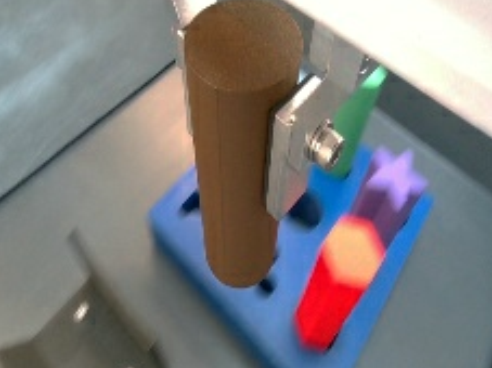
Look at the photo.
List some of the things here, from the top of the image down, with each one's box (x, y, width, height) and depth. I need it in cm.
- green peg: [329, 67, 59, 111]; 33.5 cm
- purple star peg: [351, 147, 76, 100]; 25.7 cm
- red hexagonal peg: [295, 214, 91, 137]; 23.1 cm

